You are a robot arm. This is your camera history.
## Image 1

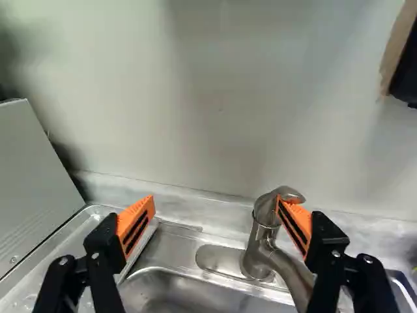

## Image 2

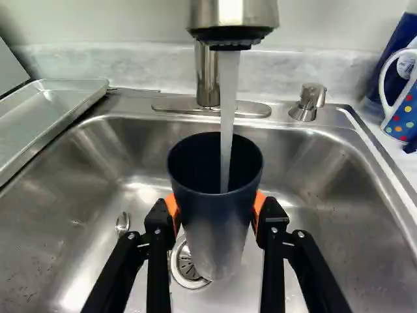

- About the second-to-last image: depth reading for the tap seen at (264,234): 24.2cm
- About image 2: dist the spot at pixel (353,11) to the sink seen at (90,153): 58.5cm
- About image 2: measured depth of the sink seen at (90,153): 32.9cm
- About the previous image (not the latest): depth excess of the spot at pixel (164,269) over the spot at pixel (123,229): 20.6cm
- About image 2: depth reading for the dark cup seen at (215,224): 10.7cm
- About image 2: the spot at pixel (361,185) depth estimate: 23.2cm
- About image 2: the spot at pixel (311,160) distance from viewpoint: 30.5cm
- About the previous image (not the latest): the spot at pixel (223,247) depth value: 35.7cm
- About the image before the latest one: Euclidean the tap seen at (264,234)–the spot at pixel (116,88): 38.5cm
